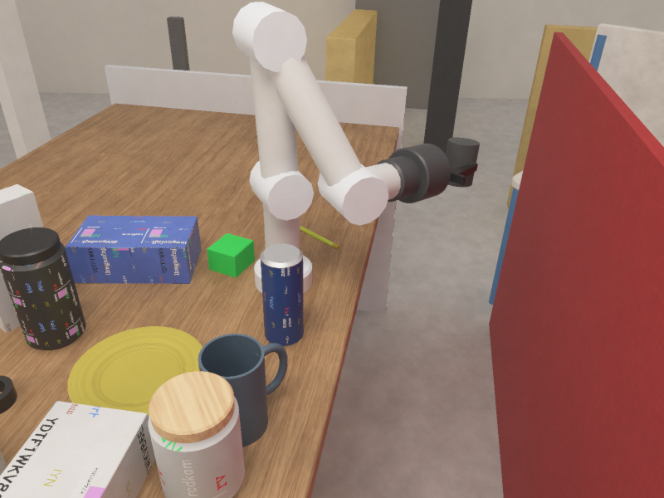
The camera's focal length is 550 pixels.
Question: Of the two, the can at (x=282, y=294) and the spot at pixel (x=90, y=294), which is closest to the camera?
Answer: the can at (x=282, y=294)

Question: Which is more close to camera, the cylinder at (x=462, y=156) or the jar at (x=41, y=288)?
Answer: the jar

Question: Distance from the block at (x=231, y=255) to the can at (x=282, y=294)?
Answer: 194 mm

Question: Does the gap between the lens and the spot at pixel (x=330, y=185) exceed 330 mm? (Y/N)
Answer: Y

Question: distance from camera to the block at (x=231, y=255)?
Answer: 846 mm

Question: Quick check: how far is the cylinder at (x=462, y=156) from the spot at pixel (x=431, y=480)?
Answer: 807 mm

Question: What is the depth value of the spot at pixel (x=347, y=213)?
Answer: 695 mm

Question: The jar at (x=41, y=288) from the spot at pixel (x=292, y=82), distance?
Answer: 391 mm

